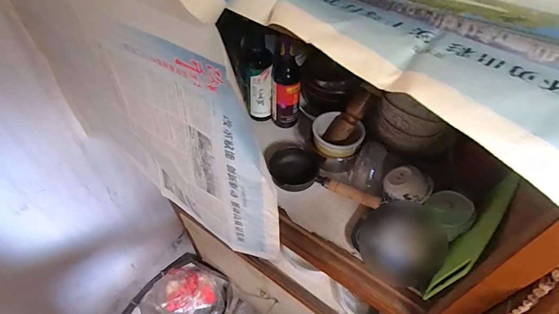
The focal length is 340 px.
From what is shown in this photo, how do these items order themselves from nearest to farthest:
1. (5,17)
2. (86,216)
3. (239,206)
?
(239,206) < (5,17) < (86,216)

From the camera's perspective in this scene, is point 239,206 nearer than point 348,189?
Yes

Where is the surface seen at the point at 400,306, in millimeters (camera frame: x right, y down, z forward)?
(204, 254, 567)

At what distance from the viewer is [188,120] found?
15.97 inches

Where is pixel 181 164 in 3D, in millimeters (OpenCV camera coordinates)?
(-140, 10, 481)

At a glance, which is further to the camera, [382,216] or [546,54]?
[382,216]

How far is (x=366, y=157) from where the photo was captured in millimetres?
674

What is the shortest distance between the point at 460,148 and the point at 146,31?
24.15 inches

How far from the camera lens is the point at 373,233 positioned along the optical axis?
59.7 centimetres

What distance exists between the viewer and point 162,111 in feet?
1.424

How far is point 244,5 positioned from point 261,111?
552 millimetres

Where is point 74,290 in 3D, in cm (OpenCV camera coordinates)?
(-53.9, 35.1, 88.2)

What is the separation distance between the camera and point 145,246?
3.447 ft

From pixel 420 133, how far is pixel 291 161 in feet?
0.884

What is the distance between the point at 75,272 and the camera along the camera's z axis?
0.846 m

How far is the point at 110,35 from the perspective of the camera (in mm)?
405

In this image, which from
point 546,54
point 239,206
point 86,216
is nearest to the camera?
point 546,54

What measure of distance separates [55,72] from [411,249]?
28.86 inches

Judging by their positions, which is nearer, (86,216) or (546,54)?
(546,54)

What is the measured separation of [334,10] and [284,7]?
0.036 meters

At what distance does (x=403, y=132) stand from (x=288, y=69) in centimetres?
26.7

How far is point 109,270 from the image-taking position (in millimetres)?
959

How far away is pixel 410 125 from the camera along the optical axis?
2.132 feet
